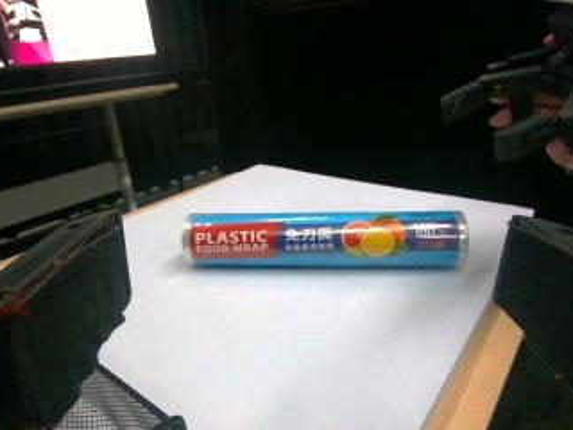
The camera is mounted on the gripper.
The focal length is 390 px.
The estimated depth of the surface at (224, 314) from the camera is 36.9 cm.
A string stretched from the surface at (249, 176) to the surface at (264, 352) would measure 48.9 cm.
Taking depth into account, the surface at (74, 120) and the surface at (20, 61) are 51.0 cm apart.
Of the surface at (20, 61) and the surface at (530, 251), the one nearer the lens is the surface at (530, 251).
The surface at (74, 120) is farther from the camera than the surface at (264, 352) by 184.5 cm.
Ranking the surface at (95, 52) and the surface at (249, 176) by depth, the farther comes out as the surface at (95, 52).
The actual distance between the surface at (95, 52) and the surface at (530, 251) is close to 220.9 cm.
